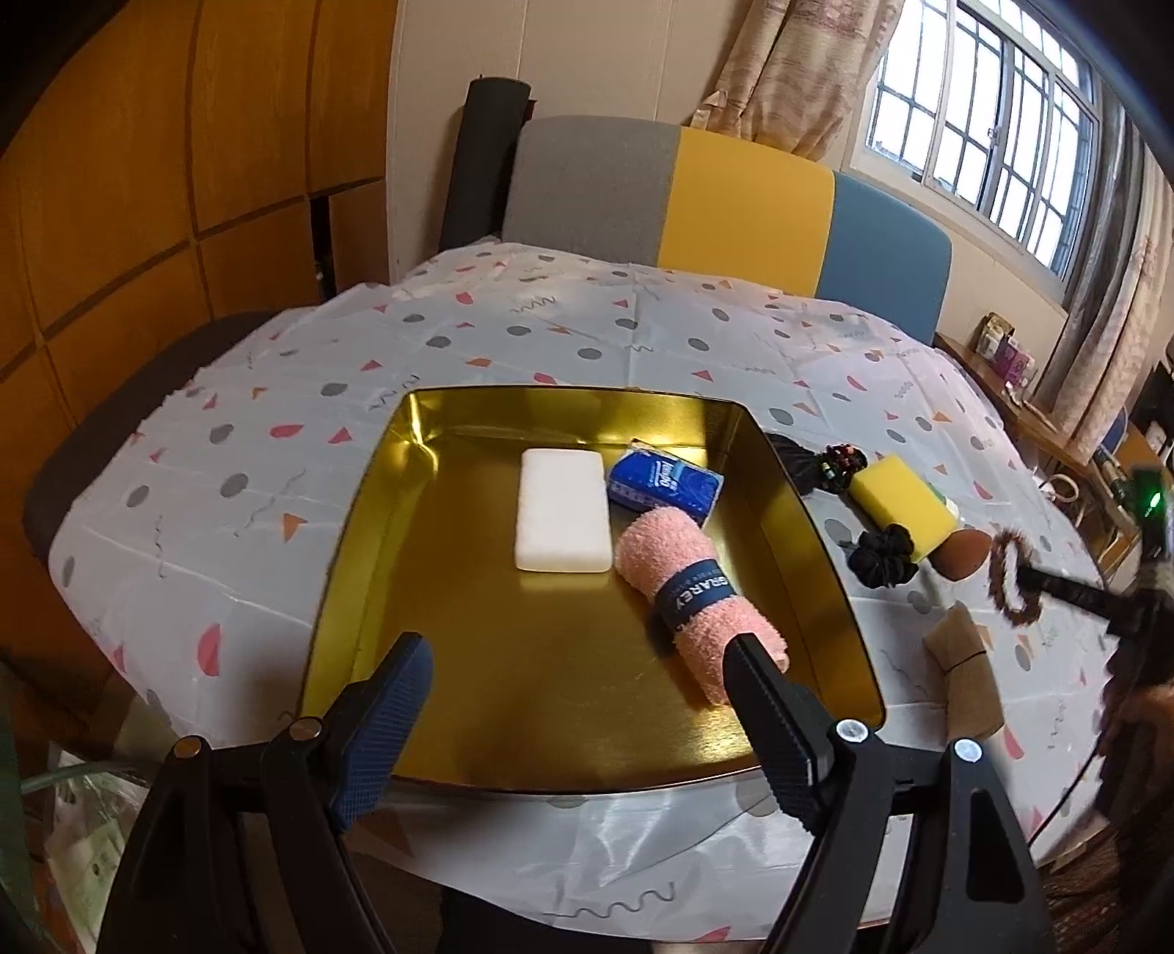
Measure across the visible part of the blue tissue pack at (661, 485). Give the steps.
Real size: about 7.5 cm
Opposite edges: (610, 470), (715, 502)
Apparent size = sqrt((715 - 610)^2 + (502 - 470)^2) = 110 px
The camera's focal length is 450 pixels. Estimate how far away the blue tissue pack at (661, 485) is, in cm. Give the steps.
Depth = focal length * real size / apparent size = 450 * 7.5 / 110 = 30.7 cm
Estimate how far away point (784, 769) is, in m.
0.071
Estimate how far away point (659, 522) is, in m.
0.261
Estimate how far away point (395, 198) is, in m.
1.134
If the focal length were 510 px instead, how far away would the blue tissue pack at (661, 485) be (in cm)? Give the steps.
Depth = focal length * real size / apparent size = 510 * 7.5 / 110 = 34.8 cm
